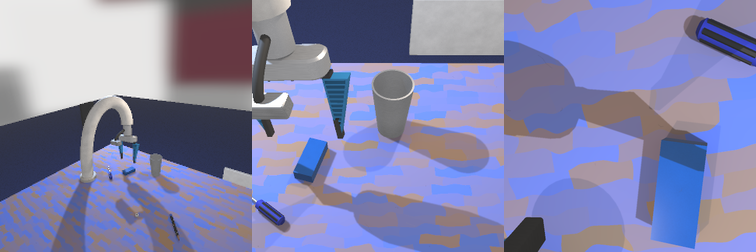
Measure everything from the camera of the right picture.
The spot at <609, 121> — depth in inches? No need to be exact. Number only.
8
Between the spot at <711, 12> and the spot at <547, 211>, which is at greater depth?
spot at <547, 211>
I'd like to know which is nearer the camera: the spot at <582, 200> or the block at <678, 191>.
block at <678, 191>
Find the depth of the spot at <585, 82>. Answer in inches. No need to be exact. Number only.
8
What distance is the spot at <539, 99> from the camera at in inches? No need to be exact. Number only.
9
